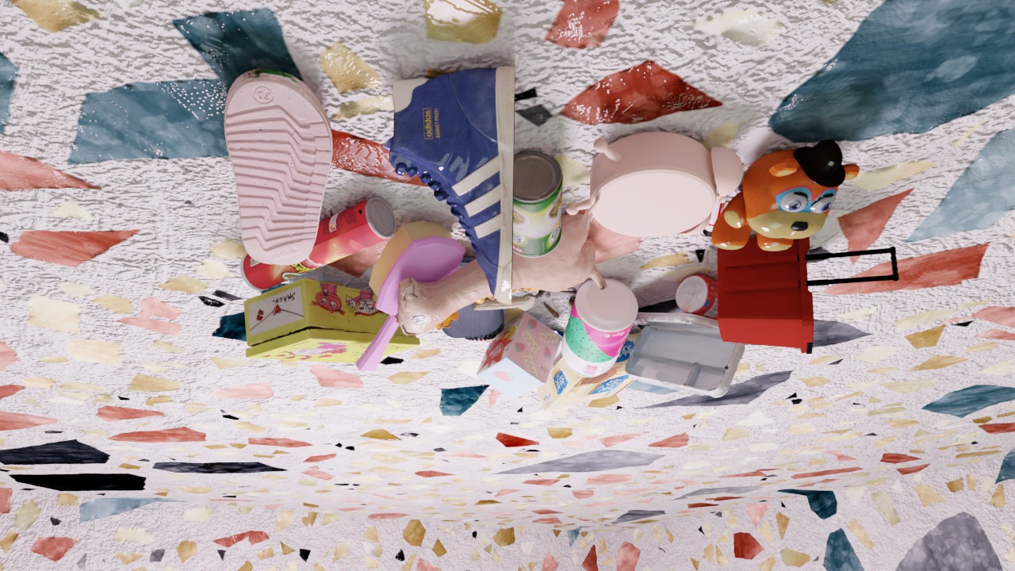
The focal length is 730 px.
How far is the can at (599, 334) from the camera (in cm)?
106.8
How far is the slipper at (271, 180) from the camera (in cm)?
71.9
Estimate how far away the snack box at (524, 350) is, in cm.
114.2
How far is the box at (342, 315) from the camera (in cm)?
99.9
